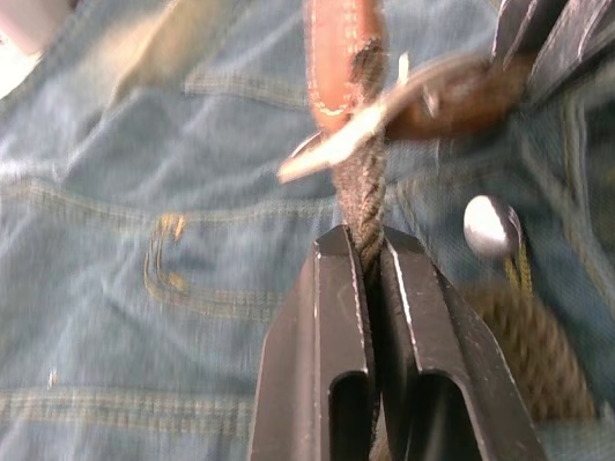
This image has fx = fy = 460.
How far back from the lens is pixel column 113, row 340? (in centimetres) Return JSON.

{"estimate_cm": 17.6}

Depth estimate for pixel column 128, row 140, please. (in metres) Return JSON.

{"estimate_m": 0.243}

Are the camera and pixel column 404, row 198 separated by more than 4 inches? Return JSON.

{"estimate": true}

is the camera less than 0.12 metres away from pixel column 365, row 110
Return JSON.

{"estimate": true}

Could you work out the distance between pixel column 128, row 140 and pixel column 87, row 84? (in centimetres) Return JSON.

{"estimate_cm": 11.5}

